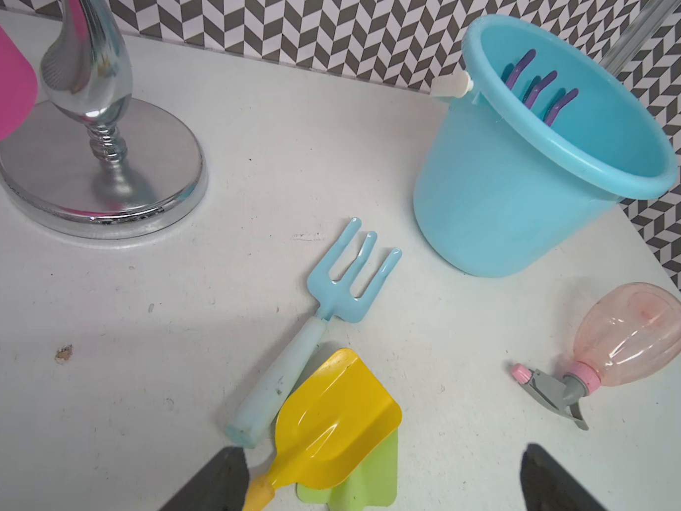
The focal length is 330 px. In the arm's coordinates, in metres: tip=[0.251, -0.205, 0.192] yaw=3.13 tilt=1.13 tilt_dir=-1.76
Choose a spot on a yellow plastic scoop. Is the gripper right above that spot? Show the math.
Yellow plastic scoop: pixel (334, 429)
Spot straight below the gripper: (274, 488)
Error right in the picture ≈ 0.041 m
Error up in the picture ≈ 0.036 m
Picture right, in the arm's axes = (cos(yaw), sin(yaw)) = (cos(3.13), sin(3.13)) = (-1.000, 0.012)
Picture up, in the arm's axes = (-sin(yaw), cos(yaw)) = (-0.012, -1.000)
Move = error right × picture right + error up × picture up = 0.041 × (-1.000, 0.012) + 0.036 × (-0.012, -1.000) = (-0.041, -0.036) m
Goal = tip + move = (0.251, -0.205) + (-0.041, -0.036) = (0.210, -0.241) m
Distance to move = √((-0.041)² + (-0.036)²) = 0.055 m
Lined up (within 0.02 m)? 0.055 ≥ 0.02, so no
